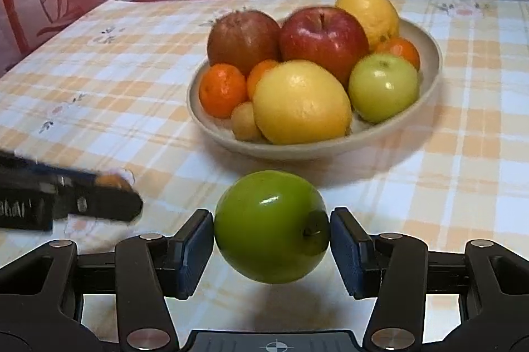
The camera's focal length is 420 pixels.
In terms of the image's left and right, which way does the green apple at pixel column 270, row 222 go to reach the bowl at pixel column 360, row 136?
right

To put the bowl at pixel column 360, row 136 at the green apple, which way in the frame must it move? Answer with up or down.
down

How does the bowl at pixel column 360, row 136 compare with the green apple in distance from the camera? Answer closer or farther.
farther

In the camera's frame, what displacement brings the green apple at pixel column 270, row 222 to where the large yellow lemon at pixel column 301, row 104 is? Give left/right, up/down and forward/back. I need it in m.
0.018 metres right, then 0.042 metres up, then 0.115 metres forward

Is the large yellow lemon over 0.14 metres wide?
nope

